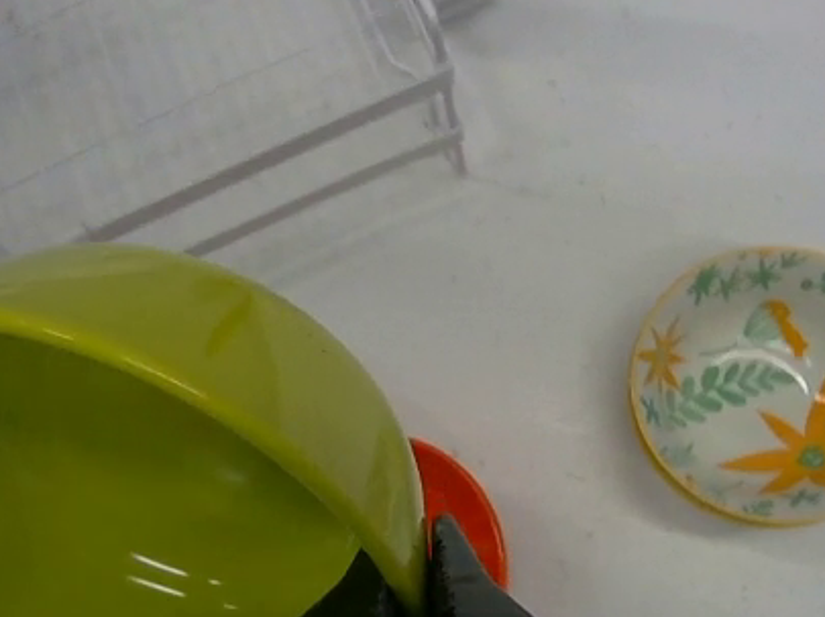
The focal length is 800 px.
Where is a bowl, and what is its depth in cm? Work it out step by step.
Location: (775, 369)
Edge pixels: (779, 249), (779, 524)
Size in the image = 524 - 249 = 275 px
Physical size ≈ 11.8 cm
Depth = focal length · physical size / size in the image = 800 · 11.8 / 275 = 34.3 cm
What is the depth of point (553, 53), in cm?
43.8
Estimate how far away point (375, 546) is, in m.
0.104
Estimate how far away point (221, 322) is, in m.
0.107
